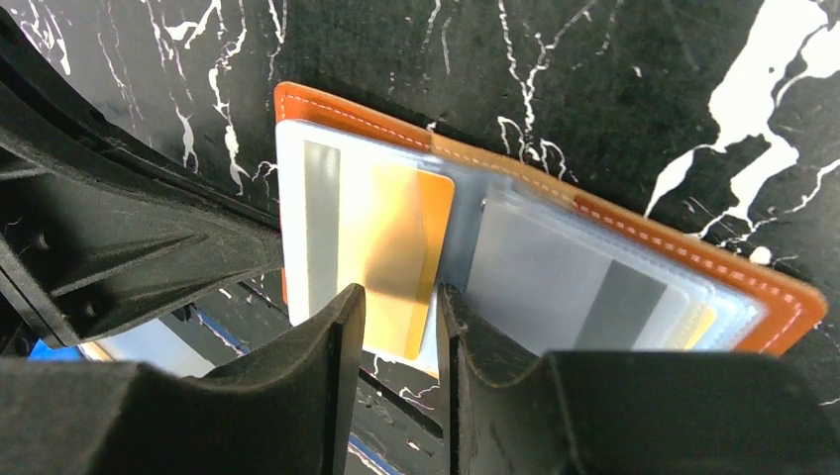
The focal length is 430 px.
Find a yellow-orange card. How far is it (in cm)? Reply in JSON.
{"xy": [394, 197], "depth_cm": 13.2}
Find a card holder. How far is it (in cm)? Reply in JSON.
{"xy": [704, 301], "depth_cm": 10.5}
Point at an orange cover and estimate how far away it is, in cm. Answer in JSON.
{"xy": [794, 301], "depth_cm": 9.7}
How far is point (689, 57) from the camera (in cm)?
8.8
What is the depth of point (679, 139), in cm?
9.6
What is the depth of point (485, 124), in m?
0.12
